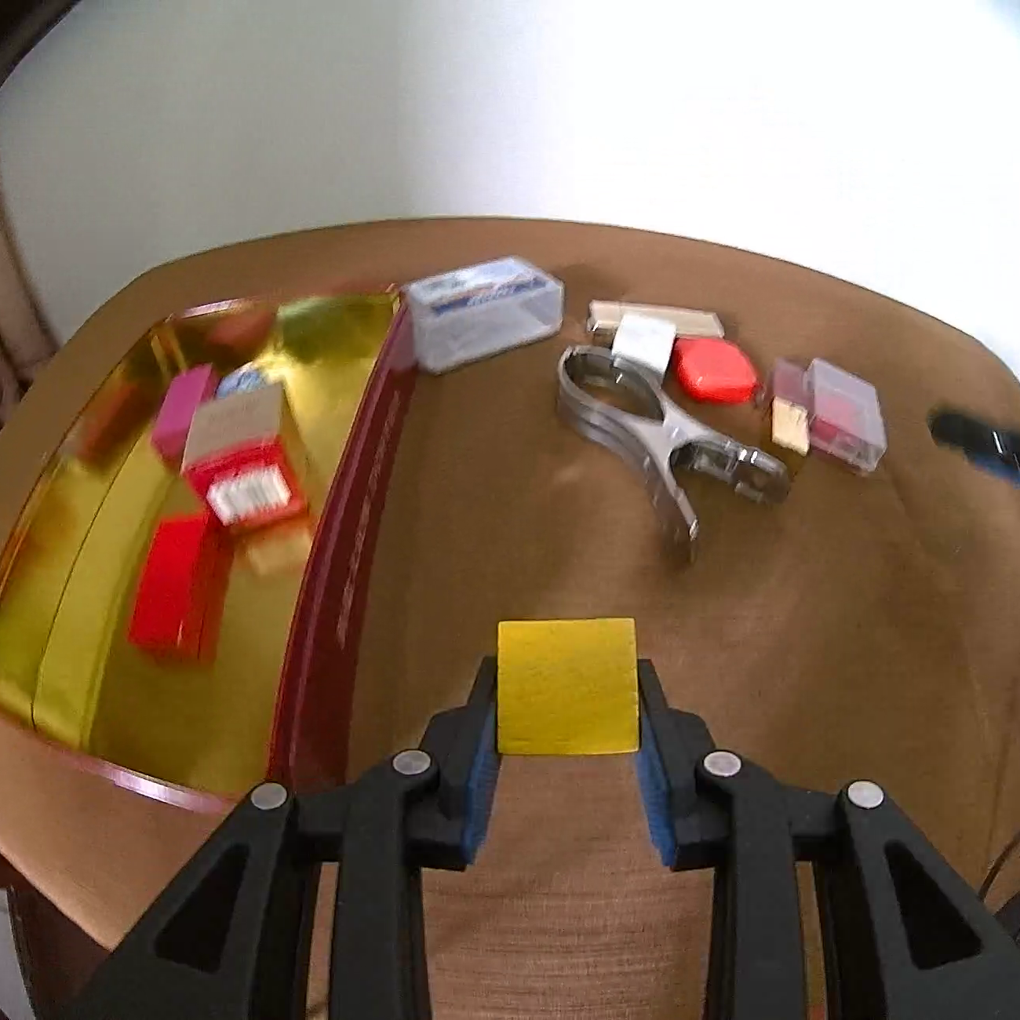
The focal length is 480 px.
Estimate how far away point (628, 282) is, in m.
0.333
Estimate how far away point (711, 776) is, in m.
0.071
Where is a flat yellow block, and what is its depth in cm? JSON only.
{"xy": [566, 687], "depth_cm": 9.8}
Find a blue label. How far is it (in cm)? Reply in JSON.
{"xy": [485, 296], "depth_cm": 23.7}
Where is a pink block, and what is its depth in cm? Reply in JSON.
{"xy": [180, 409], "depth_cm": 19.1}
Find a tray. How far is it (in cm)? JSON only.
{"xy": [337, 549], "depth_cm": 14.0}
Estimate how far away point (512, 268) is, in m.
0.260
